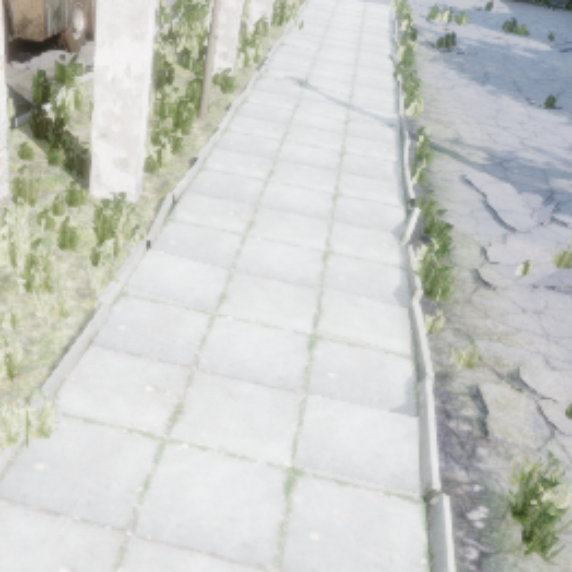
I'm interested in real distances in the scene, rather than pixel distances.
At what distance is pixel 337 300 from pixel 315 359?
45.6 inches

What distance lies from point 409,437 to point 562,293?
402 centimetres

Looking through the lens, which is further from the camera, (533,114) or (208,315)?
(533,114)

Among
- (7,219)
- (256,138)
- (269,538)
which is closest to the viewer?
(269,538)

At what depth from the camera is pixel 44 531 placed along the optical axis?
419 cm

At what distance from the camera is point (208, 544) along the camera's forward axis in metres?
4.41

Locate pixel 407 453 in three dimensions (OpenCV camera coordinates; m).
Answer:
(0.93, 1.35, 5.61)

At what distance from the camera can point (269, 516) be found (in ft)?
15.6

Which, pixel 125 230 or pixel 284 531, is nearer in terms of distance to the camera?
pixel 284 531

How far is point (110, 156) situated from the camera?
877cm

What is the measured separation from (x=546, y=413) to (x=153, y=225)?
458cm

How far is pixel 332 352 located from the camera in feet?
22.3

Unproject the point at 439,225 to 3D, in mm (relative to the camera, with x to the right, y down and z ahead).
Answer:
(1860, -676, 9424)

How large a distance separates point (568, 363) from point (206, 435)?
13.3 ft

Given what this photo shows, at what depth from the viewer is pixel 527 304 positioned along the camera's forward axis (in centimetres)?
852

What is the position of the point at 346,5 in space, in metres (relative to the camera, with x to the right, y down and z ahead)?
(1.88, -9.87, 27.66)

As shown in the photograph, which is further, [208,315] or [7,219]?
[7,219]

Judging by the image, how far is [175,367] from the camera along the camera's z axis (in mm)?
6072

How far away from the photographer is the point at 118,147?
28.6 feet

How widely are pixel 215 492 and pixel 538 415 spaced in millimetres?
3227

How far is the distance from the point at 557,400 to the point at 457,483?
1.81m

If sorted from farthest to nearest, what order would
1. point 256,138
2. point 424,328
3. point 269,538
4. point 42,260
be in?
point 256,138, point 424,328, point 42,260, point 269,538

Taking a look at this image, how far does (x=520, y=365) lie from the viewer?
728 centimetres
